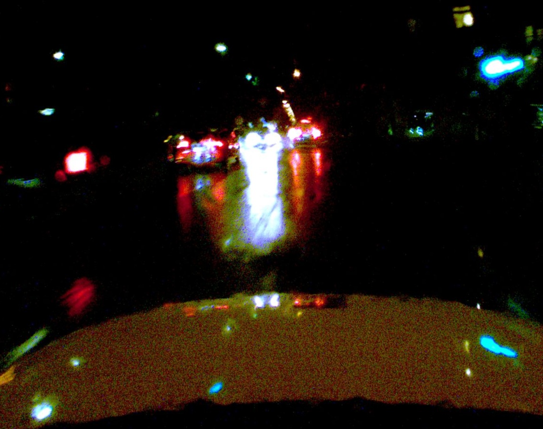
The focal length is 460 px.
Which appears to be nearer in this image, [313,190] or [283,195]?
[283,195]

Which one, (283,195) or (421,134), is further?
(421,134)

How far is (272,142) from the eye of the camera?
3665 centimetres

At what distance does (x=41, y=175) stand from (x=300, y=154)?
26.3 meters

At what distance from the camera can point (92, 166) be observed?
7441mm

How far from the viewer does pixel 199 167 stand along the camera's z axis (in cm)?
1643

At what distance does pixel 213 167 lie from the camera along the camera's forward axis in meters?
16.6

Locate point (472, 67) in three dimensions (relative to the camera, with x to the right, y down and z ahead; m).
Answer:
(16.62, -11.70, 35.72)

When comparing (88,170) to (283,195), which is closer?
(88,170)

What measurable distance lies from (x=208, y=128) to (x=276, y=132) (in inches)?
809

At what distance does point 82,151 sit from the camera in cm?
721

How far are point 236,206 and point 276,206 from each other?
2.29 feet

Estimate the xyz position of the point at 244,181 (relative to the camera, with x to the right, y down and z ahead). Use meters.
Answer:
(-0.58, -0.74, 10.75)

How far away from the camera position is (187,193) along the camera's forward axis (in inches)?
659

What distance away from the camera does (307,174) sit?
12.2 metres

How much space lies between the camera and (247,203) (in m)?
8.50

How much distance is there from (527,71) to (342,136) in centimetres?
2101

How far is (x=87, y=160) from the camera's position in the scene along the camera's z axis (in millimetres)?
7311

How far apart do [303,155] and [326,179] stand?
70.9 ft

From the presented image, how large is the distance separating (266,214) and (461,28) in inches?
1394

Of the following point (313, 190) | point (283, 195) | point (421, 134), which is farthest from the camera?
point (421, 134)

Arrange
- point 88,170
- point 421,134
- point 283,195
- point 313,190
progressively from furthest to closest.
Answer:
point 421,134 > point 313,190 > point 283,195 > point 88,170

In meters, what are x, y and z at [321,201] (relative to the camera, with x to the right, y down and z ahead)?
(0.93, -0.24, 8.52)
